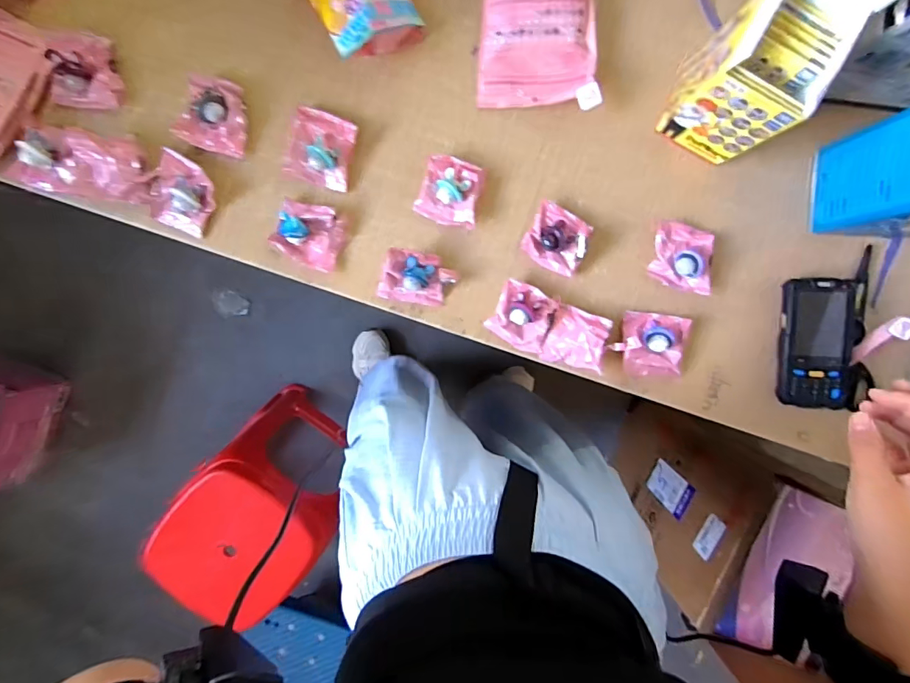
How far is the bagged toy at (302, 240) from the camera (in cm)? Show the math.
Edge pixels: (277, 221), (344, 246)
Physical span ≈ 8.2 cm
Span in the image = sqrt((344 - 277)^2 + (246 - 221)^2) = 72 px
Focal length ≈ 460 px
Depth = focal length * physical span / span in the image = 460 * 8.2 / 72 = 52.4 cm
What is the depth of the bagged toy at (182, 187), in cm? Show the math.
Edge pixels: (193, 161), (166, 226)
Physical span ≈ 7.9 cm
Span in the image = sqrt((193 - 166)^2 + (226 - 161)^2) = 70 px
Depth = focal length * physical span / span in the image = 460 * 7.9 / 70 = 51.9 cm
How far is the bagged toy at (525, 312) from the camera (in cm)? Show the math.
Edge pixels: (538, 289), (508, 344)
Physical span ≈ 7.4 cm
Span in the image = sqrt((538 - 508)^2 + (344 - 289)^2) = 63 px
Depth = focal length * physical span / span in the image = 460 * 7.4 / 63 = 54.0 cm
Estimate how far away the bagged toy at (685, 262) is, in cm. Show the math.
Edge pixels: (647, 266), (711, 281)
Physical span ≈ 7.7 cm
Span in the image = sqrt((711 - 647)^2 + (281 - 266)^2) = 66 px
Depth = focal length * physical span / span in the image = 460 * 7.7 / 66 = 53.7 cm
